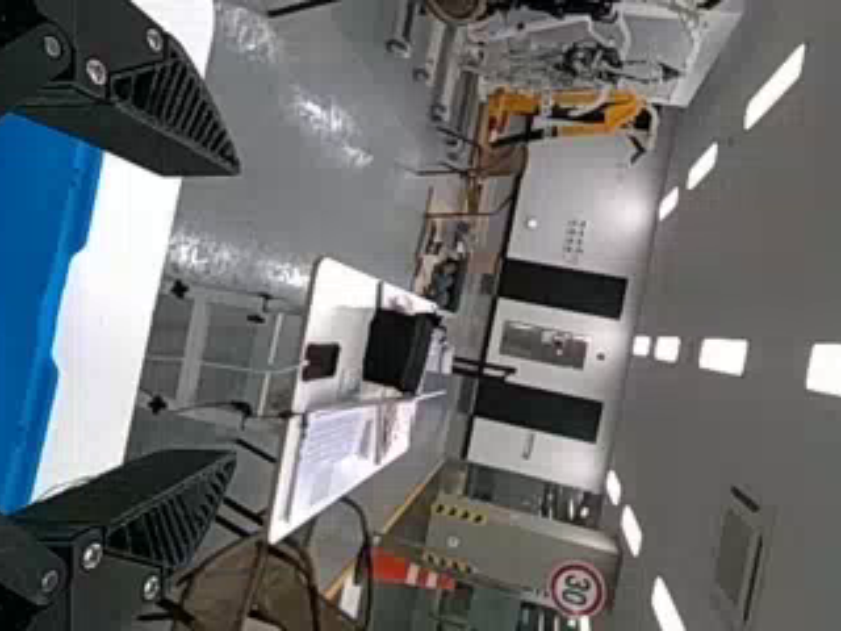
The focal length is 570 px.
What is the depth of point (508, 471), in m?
9.30
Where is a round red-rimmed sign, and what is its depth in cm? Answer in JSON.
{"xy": [576, 584], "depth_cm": 474.4}
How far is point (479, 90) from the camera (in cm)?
556.9
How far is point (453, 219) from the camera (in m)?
5.34
